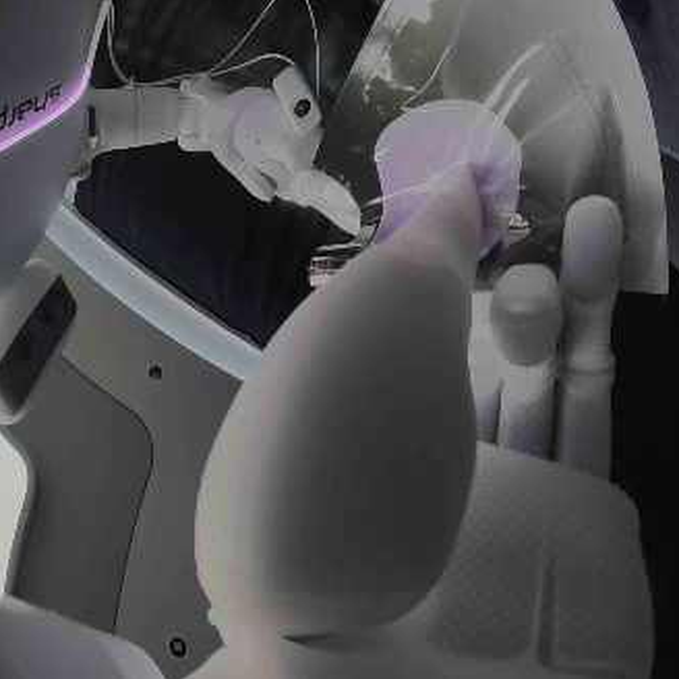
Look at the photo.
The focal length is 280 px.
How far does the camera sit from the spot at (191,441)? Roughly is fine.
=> 141 cm
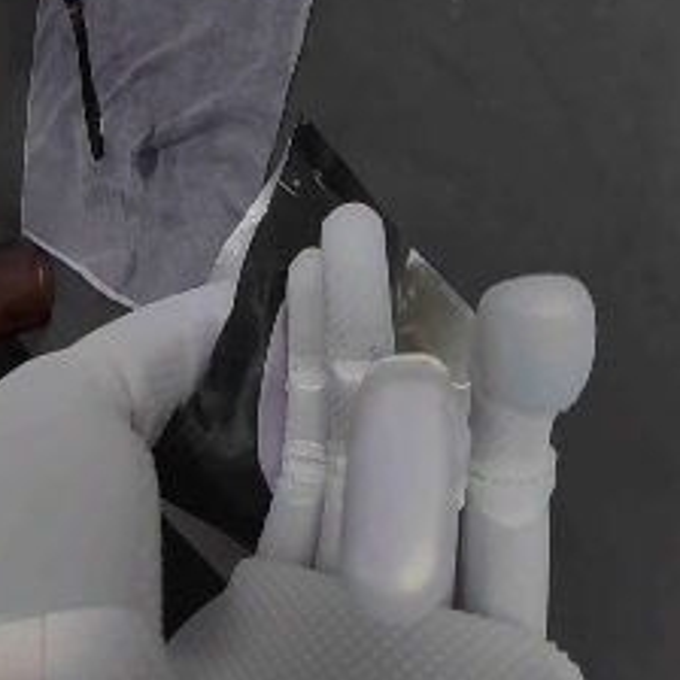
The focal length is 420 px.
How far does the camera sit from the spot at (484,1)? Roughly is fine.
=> 16 cm
